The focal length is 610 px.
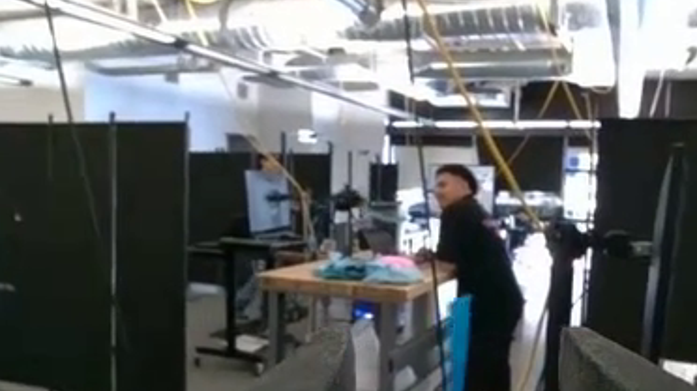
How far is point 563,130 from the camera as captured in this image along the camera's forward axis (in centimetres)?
526.9

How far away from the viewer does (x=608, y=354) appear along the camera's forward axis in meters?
0.086

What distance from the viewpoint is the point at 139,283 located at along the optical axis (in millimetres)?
3816

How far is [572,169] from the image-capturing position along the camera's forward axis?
520.8 cm

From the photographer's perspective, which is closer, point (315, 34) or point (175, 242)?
point (175, 242)

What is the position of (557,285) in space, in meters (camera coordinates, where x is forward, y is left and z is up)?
(1.152, -0.412, -0.177)

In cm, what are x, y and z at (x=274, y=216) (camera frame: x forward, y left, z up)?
(487.4, 56.8, -17.2)

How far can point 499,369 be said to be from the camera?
117.11 inches

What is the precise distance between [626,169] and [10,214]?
378.7 cm

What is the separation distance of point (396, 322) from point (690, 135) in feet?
4.954

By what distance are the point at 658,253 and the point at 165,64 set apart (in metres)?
5.728

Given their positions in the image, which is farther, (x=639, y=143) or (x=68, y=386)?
(x=68, y=386)

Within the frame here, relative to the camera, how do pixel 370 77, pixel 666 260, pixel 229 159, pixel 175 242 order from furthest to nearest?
pixel 370 77 → pixel 229 159 → pixel 175 242 → pixel 666 260

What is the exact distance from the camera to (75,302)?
3992mm

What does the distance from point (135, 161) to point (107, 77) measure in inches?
113.39

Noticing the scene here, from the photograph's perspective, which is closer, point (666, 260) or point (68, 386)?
point (666, 260)

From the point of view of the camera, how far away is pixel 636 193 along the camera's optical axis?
2.339 m

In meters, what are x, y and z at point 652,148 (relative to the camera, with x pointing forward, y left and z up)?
(2.322, -1.212, 0.189)

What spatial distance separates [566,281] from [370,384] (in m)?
2.040

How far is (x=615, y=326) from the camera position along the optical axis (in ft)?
7.535

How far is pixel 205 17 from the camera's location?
5.573m

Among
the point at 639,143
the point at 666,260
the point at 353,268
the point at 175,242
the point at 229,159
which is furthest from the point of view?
the point at 229,159

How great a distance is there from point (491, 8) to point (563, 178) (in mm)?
1581
